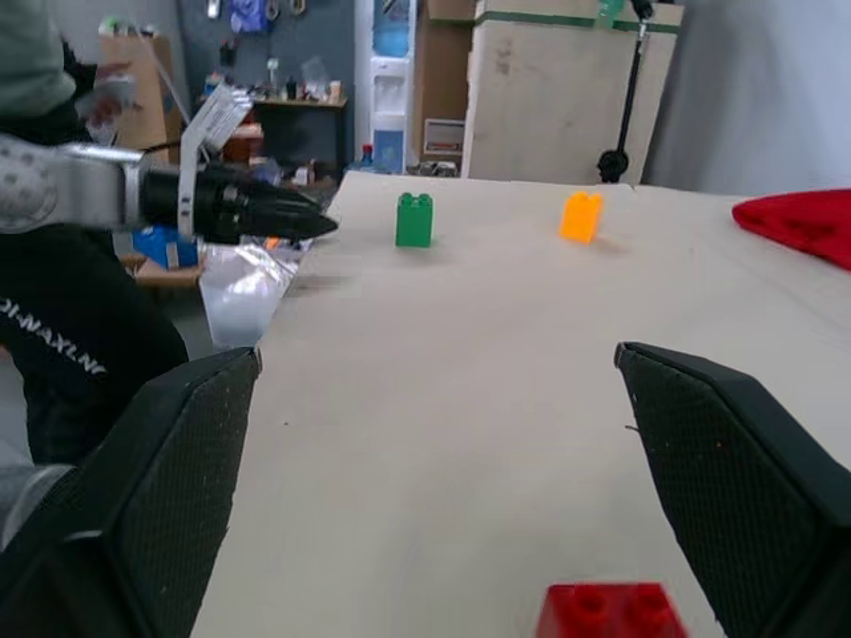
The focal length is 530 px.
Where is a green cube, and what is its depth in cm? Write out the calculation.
Location: (415, 213)
Edge pixels: (413, 246), (416, 196)
Size in pixels = sqrt((416 - 413)^2 + (246 - 196)^2) = 50 px
Real size ≈ 4.4 cm
Depth = focal length * real size / size in pixels = 530 * 4.4 / 50 = 46.6 cm
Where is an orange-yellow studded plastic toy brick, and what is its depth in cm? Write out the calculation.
Location: (583, 209)
Edge pixels: (576, 240), (586, 193)
Size in pixels = sqrt((586 - 576)^2 + (240 - 193)^2) = 48 px
Real size ≈ 4.7 cm
Depth = focal length * real size / size in pixels = 530 * 4.7 / 48 = 51.9 cm
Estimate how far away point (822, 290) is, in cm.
44.0
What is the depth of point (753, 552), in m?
0.066
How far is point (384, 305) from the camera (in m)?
0.373
